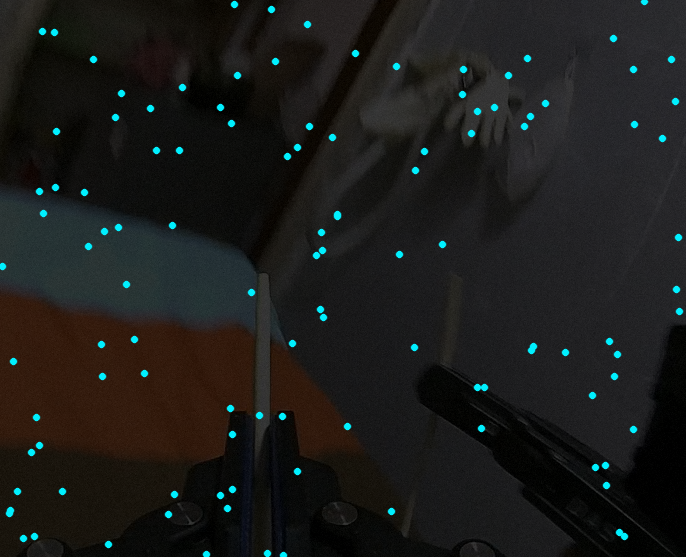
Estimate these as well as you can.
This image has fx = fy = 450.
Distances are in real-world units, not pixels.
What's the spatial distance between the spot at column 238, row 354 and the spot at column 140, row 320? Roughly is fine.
about 0.09m
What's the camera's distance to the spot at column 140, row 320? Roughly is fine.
about 0.34m
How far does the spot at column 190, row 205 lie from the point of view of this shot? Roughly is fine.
about 1.23m
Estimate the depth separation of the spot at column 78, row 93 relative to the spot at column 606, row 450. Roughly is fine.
about 0.98m
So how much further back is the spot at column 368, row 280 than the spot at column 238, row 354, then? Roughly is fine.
about 0.65m
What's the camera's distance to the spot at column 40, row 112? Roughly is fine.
about 1.49m
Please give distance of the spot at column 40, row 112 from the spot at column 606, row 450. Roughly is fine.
about 2.15m
